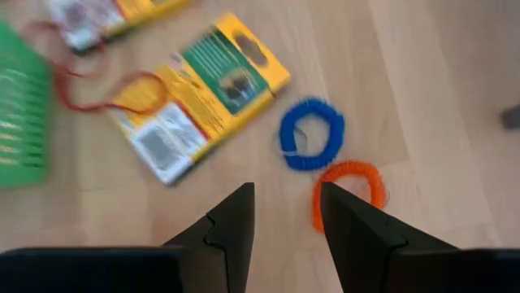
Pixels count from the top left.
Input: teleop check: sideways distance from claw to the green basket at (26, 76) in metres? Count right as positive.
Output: -0.164
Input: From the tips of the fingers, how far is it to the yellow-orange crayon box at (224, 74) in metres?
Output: 0.109
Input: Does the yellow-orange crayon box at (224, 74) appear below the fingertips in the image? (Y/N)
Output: N
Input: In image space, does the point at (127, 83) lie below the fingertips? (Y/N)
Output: N
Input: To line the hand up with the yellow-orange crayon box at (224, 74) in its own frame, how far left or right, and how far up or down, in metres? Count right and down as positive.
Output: [-0.037, -0.039]
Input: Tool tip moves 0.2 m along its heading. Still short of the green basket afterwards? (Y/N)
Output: N
